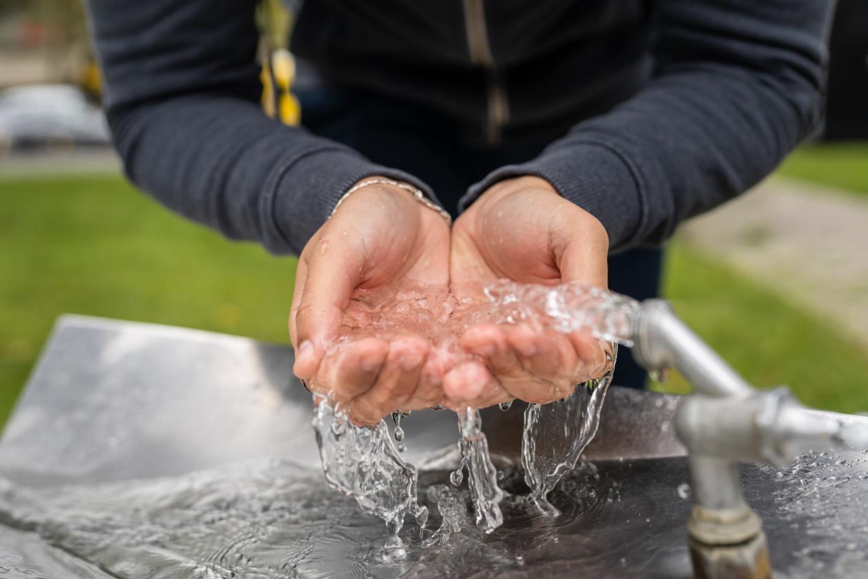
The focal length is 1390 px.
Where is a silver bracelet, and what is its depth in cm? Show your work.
Location: (399, 186)
Opposite edges: (350, 187), (451, 216)
Size in the image = √((451 - 350)² + (216 - 187)²) = 105 px
Physical size ≈ 6.8 cm
Distance from the camera = focal length · physical size / size in the image = 1390 · 6.8 / 105 = 90.0 cm
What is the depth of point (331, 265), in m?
0.779
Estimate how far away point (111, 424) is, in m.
1.024
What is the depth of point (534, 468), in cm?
81.8
